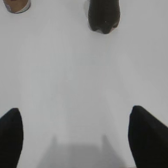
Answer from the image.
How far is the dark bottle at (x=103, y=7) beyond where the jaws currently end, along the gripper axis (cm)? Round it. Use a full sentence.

Along the tool axis, the dark bottle at (x=103, y=7) sits beyond the tool tip by 25 cm.

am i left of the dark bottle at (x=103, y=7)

yes

